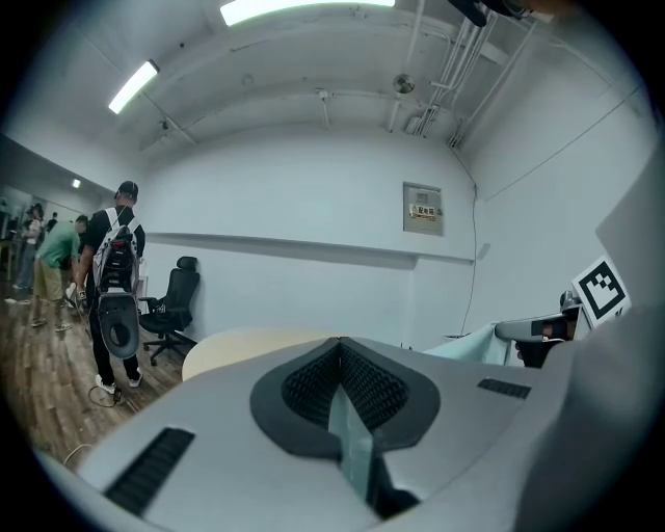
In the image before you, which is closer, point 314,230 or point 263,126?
point 314,230

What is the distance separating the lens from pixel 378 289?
59.70 inches

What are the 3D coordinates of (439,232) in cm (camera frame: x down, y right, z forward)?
(-32.5, 106.5, 142.1)

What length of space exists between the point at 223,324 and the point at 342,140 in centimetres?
252.4

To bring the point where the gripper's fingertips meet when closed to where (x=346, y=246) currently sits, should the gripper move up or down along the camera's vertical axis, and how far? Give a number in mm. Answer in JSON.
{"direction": "up", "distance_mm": 220}

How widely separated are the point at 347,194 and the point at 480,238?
1.509 metres

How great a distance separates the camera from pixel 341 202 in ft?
4.795

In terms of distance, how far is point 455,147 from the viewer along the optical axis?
1.511 m

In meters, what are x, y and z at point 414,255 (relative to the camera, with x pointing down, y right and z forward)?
(-0.088, 0.783, 1.455)

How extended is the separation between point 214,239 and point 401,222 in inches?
83.40

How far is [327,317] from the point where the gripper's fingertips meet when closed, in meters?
1.473

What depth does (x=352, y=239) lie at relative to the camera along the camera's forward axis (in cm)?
142.0

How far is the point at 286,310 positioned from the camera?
4.990 ft

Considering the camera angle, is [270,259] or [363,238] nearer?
[363,238]

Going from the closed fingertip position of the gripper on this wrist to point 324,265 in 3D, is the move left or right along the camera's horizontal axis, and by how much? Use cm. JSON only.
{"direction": "left", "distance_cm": 10.8}

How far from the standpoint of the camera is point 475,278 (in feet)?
4.350

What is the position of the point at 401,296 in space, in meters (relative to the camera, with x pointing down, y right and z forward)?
(0.332, 0.675, 1.501)

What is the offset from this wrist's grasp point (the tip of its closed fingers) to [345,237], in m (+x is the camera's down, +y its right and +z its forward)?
(-0.297, 0.090, 1.314)

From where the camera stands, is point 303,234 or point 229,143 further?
point 229,143

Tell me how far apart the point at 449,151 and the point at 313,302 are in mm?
2522

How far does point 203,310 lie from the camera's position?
5.073ft

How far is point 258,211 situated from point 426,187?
1.810m

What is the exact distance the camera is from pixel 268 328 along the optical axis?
3.292 feet

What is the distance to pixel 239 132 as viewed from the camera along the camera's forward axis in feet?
5.319

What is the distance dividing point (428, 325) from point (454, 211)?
1242 mm
